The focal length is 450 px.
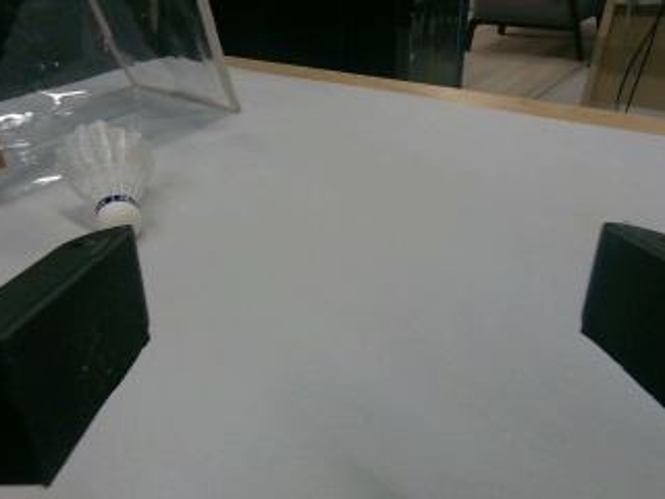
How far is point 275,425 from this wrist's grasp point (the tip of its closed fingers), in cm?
8.9

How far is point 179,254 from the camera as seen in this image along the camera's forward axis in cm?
26.9

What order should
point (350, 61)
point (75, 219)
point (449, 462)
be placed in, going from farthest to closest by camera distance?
1. point (350, 61)
2. point (75, 219)
3. point (449, 462)

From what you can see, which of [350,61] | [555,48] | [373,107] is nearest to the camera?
[373,107]

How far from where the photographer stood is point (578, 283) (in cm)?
22.4

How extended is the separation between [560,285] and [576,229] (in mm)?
55

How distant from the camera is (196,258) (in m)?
0.264

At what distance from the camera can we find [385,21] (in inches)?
60.41

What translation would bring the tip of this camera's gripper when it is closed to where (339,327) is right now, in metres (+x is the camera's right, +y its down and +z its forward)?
(-0.005, 0.028, 0.099)

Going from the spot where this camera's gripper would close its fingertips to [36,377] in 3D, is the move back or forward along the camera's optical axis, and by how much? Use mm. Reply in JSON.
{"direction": "back", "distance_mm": 52}

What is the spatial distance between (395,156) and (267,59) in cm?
132.1

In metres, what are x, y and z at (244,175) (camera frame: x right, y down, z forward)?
(-0.068, -0.057, 0.349)

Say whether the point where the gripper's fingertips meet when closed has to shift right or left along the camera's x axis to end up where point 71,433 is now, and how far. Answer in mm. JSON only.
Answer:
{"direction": "left", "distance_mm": 48}

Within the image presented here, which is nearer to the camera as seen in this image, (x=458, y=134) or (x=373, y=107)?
(x=458, y=134)

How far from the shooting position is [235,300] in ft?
0.761

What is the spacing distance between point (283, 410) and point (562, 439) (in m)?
0.102

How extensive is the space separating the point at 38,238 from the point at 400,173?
25.3cm

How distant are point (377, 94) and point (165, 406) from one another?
395mm

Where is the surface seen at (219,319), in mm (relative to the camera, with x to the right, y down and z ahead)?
(-56, 34, 221)

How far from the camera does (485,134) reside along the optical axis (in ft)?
1.238

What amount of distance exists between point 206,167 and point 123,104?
0.741ft

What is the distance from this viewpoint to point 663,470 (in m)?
0.148

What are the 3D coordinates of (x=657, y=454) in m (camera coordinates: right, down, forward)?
(0.111, 0.070, 0.152)

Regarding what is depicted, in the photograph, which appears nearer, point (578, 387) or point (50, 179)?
point (578, 387)

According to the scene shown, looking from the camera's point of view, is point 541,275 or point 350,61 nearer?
point 541,275

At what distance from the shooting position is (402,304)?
221mm

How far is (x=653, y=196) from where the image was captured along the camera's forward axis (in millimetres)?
282
